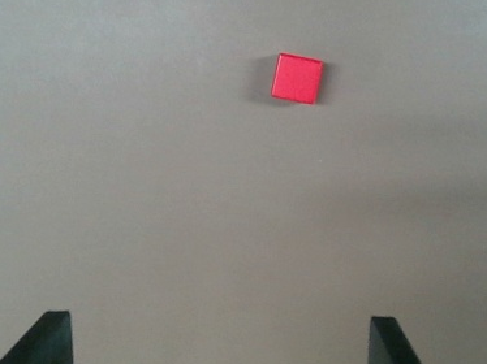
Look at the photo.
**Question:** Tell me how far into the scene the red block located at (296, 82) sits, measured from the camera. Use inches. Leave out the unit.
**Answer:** 22.6

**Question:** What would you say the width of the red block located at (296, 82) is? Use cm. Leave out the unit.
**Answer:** 5.0

